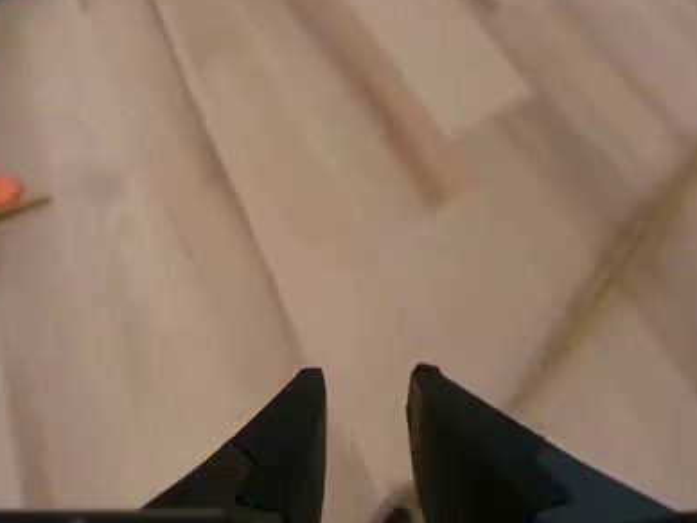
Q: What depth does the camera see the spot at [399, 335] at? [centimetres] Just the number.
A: 22.2
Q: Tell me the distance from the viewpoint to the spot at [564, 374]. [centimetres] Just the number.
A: 20.0
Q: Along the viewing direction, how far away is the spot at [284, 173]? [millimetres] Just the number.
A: 269
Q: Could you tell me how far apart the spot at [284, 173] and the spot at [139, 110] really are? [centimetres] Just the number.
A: 10.5
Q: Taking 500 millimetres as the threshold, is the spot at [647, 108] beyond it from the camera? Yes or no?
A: no
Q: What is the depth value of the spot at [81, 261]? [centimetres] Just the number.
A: 28.0
